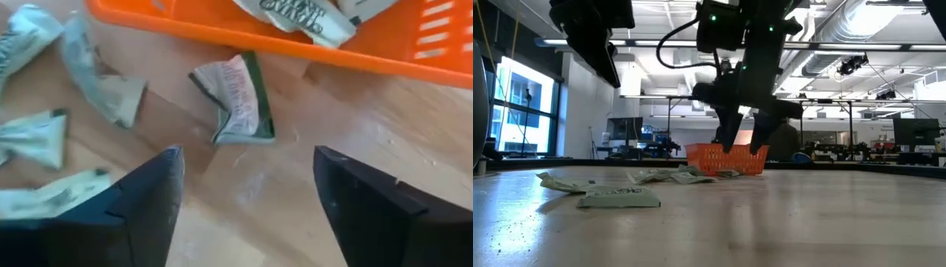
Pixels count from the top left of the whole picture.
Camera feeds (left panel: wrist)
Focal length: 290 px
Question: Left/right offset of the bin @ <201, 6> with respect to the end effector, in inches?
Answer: 0.9 in left.

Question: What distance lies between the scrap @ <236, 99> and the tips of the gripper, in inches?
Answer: About 1.9 in.

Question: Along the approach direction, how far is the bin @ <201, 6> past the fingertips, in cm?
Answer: About 6.3 cm.

